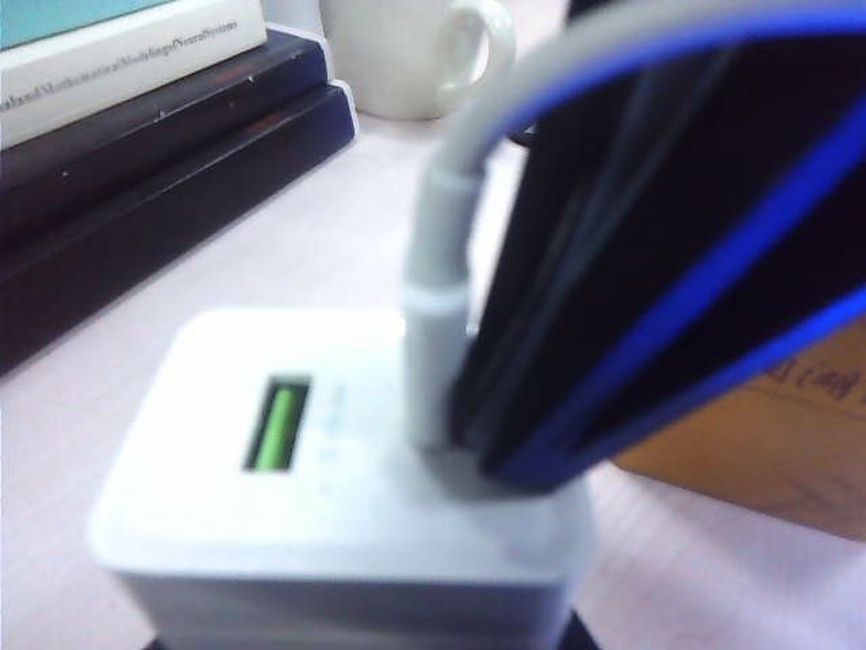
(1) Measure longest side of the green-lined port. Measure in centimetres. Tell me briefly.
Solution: About 1.2 cm.
